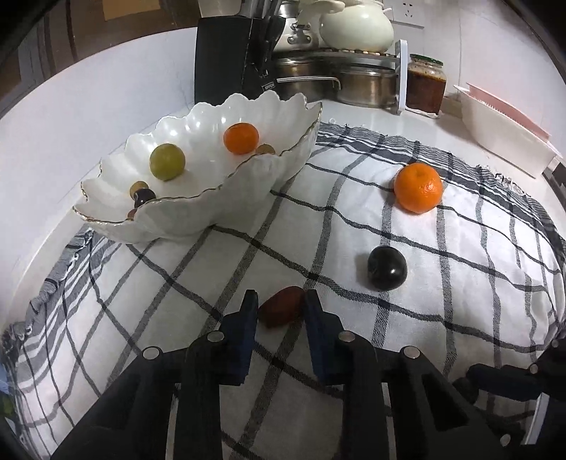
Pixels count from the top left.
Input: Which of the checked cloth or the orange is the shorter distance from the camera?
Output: the checked cloth
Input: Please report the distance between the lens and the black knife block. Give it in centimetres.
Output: around 24.1 cm
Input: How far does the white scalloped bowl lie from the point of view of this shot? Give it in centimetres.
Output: around 12.7 cm
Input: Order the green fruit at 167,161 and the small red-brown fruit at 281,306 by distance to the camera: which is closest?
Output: the small red-brown fruit
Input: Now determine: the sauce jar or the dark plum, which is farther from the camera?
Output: the sauce jar
